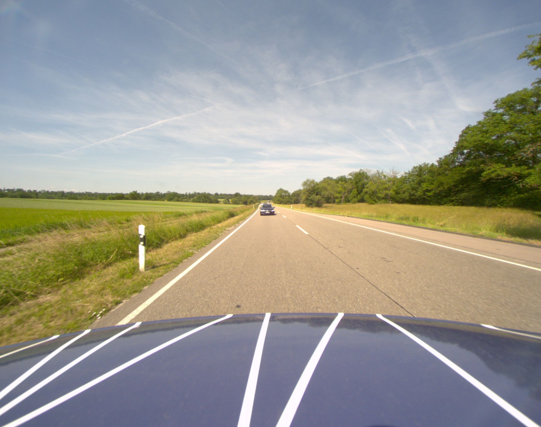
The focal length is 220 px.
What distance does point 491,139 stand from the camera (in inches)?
1510

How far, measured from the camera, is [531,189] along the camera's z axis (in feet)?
137

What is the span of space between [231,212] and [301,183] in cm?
3778

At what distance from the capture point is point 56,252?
206 inches

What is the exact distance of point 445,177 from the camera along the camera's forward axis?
57098mm

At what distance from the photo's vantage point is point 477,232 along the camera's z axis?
9.99 m

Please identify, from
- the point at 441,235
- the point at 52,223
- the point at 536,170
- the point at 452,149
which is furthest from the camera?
the point at 452,149

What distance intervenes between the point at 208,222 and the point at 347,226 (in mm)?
9614

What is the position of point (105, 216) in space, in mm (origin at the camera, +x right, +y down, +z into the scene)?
(-14258, 255, 18539)

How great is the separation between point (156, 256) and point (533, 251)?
41.2 feet

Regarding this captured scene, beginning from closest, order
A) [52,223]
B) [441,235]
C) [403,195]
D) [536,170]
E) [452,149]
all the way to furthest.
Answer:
[441,235]
[52,223]
[536,170]
[452,149]
[403,195]

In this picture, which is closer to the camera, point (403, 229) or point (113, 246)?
point (113, 246)

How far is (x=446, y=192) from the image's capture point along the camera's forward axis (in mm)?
56090

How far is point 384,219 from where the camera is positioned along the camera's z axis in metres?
17.8

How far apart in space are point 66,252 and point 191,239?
568cm

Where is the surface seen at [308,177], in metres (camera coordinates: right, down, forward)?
(10.33, -9.92, 59.43)

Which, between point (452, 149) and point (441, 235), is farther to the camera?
point (452, 149)

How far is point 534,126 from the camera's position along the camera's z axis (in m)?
36.8

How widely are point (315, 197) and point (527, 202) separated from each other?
39.2m

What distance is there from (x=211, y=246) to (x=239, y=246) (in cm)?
117

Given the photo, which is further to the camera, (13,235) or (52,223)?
(52,223)

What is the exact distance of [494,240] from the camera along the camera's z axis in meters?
8.76

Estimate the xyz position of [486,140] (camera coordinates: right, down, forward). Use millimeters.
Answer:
(40124, -13618, 40133)
